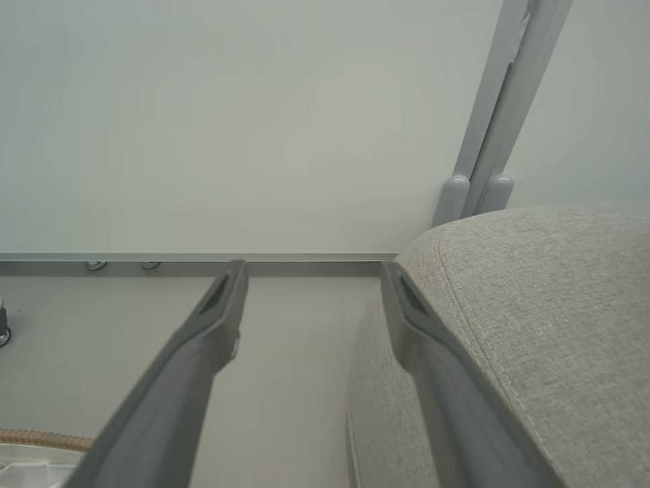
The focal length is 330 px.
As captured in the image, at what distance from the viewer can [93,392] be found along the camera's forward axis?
0.456 meters

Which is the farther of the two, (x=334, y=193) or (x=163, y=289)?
(x=163, y=289)

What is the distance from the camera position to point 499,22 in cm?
39.1

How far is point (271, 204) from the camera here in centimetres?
52.6

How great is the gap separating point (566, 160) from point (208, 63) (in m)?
0.523

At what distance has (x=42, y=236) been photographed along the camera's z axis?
53.7cm

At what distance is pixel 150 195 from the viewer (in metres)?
0.502

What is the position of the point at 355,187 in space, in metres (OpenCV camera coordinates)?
(0.046, -0.087, 0.516)

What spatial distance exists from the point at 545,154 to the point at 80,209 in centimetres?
72.5

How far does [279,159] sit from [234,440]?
0.387 meters

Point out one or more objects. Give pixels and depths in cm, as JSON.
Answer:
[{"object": "seat", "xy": [553, 326], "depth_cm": 17.0}]

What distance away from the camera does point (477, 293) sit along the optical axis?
201 millimetres

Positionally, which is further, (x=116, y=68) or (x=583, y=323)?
(x=116, y=68)

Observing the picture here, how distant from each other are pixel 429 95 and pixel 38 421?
27.15 inches

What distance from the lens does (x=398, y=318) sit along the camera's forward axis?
0.090m

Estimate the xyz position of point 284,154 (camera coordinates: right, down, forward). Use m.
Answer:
(-0.059, -0.128, 0.475)

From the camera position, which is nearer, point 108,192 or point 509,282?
point 509,282

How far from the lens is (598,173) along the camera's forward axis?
523 millimetres
